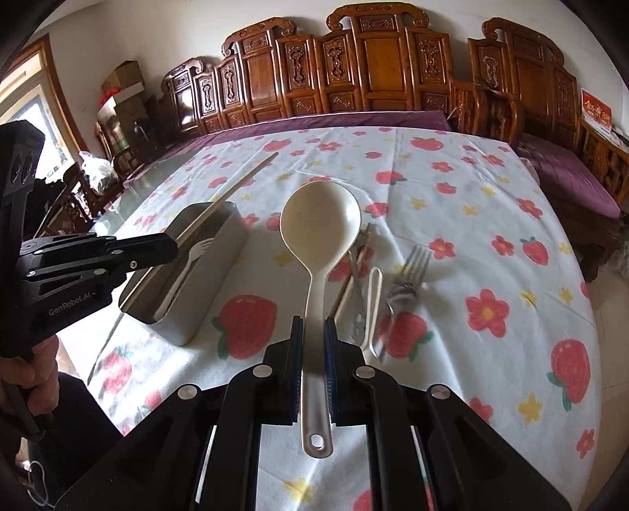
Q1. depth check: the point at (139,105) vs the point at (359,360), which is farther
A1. point at (139,105)

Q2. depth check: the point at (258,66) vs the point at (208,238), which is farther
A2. point at (258,66)

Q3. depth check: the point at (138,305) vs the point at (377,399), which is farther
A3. point at (138,305)

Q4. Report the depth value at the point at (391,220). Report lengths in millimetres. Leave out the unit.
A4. 316

